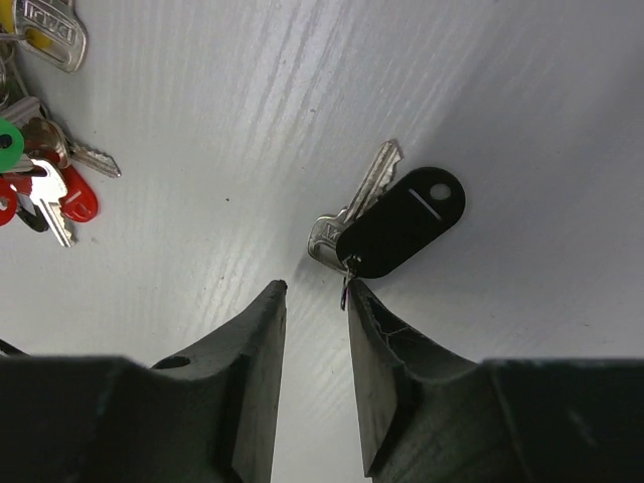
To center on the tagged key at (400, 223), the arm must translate right.
